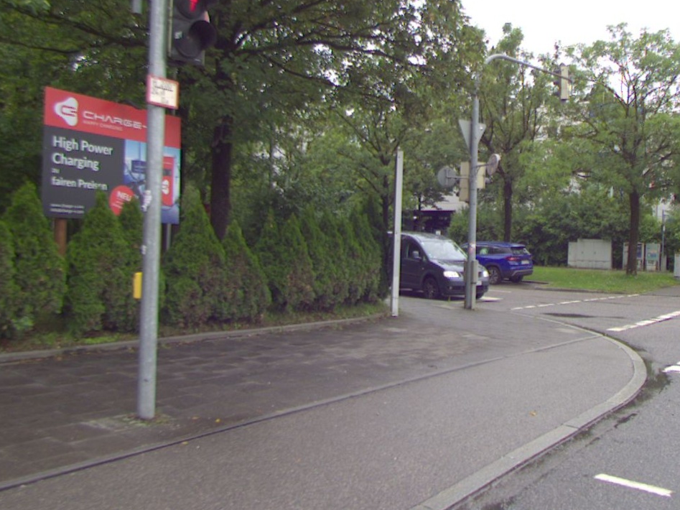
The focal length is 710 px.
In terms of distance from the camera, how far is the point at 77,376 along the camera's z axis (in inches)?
257

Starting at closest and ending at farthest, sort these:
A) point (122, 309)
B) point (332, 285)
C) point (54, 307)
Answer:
point (54, 307) → point (122, 309) → point (332, 285)

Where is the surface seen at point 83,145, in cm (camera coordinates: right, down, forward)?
(-299, -124, 884)

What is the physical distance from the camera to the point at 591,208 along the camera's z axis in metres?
40.4

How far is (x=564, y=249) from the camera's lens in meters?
41.5

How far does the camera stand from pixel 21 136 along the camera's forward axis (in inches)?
419

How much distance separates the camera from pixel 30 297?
728cm

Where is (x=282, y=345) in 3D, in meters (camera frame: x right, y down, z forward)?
(-0.66, 1.04, 8.67)

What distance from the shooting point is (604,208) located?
4083 centimetres

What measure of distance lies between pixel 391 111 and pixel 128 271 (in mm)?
6531

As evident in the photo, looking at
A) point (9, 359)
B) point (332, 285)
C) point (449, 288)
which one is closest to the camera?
point (9, 359)

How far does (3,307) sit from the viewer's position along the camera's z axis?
7.04 meters

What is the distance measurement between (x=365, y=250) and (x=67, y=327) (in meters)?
5.22

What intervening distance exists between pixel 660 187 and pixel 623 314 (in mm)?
14674

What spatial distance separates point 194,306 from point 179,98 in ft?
12.4

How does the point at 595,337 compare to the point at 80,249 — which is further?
the point at 595,337

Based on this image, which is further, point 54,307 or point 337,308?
point 337,308

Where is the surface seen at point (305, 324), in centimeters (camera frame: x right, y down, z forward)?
(-47, 95, 1029)

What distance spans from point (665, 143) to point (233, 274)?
24352mm

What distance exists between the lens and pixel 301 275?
404 inches

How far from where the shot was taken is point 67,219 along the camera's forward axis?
28.8 ft

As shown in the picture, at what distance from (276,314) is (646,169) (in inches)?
942

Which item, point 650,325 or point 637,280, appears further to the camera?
point 637,280
